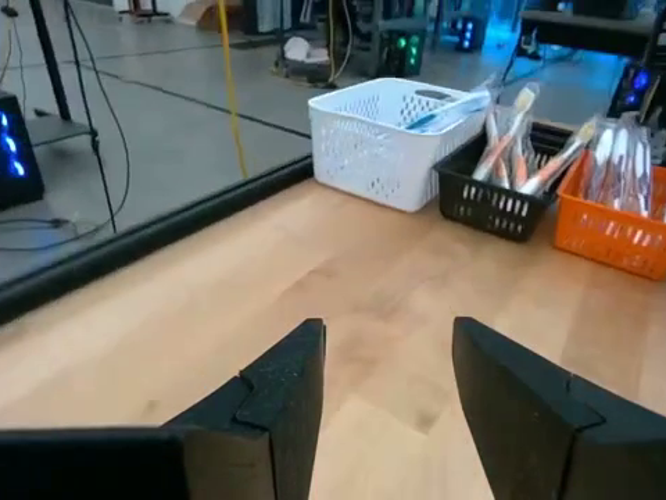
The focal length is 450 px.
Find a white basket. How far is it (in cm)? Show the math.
Position in the image: (375, 159)
Edges: (311, 125), (446, 154)
Span in the image = √((446 − 311)² + (154 − 125)²) = 138 px
Physical span ≈ 13.8 cm
Distance = focal length × physical span / span in the image = 450 × 13.8 / 138 = 45.0 cm
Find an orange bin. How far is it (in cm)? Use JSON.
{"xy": [637, 243], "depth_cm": 36.9}
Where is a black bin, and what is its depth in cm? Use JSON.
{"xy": [498, 210], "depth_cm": 40.8}
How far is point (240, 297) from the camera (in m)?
0.326
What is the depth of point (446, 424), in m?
0.248
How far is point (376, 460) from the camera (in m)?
0.226
